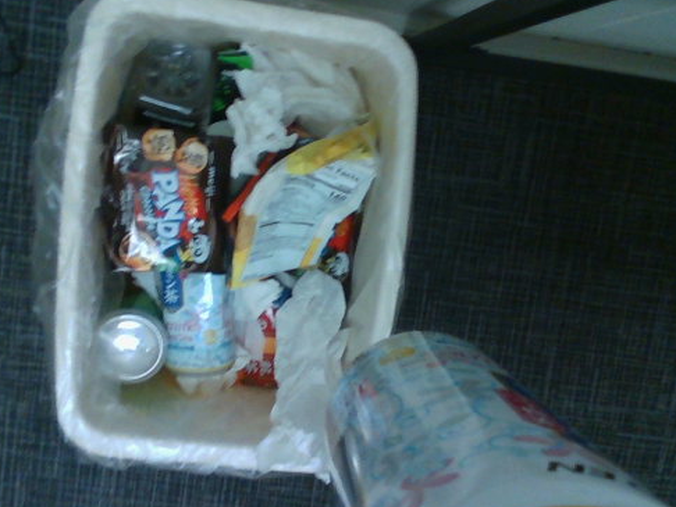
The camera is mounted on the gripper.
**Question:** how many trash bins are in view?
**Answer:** There is one trash bin in view.

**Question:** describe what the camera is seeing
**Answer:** A pale lined bin on a dark floor holds wrappers, crumpled paper and cans, with a light-colored printed can close to the camera at the lower right.

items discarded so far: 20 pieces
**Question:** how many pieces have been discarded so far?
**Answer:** 20 pieces have been discarded so far.

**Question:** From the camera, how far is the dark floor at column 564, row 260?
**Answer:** Looking through the camera, the dark floor at column 564, row 260 is about 51.3 centimeters away.

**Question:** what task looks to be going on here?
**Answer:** Throwing away a can

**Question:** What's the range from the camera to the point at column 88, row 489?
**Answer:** The camera is separated from the point at column 88, row 489 by 48.6 centimeters.

